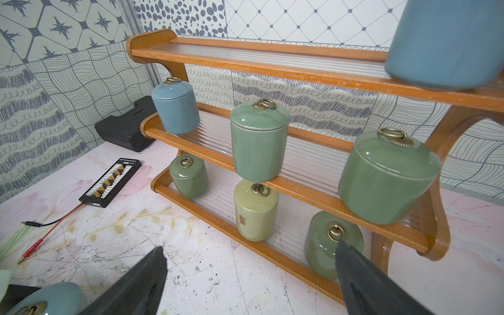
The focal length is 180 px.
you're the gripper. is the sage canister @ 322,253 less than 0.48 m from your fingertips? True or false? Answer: true
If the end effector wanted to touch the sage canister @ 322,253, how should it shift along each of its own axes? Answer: right: 0.103 m, then down: 0.145 m, then forward: 0.105 m
